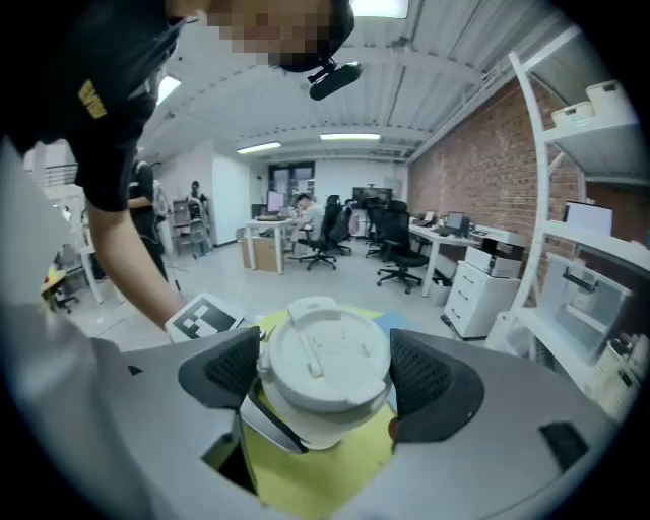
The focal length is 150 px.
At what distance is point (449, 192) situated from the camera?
2028 millimetres

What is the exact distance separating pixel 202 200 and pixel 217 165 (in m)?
1.03

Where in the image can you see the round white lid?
[322, 351]

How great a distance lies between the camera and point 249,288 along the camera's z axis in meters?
1.78

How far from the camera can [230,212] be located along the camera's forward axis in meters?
3.82

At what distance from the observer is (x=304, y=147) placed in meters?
3.76

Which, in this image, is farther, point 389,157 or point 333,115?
point 389,157

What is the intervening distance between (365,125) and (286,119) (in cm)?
169.7

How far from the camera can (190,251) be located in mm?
3163

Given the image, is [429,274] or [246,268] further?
[246,268]

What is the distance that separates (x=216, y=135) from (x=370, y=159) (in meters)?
4.30

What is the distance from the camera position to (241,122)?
244.4 cm

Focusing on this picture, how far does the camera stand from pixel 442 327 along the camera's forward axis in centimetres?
116.4

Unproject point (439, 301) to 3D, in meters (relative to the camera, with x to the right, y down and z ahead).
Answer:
(1.288, 0.512, 1.463)

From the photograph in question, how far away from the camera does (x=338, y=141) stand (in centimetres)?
354.8

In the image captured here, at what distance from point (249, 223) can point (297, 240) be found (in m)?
0.82

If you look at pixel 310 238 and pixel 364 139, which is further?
pixel 364 139

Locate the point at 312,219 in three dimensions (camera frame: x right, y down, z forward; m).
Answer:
(-0.191, -0.536, 2.235)
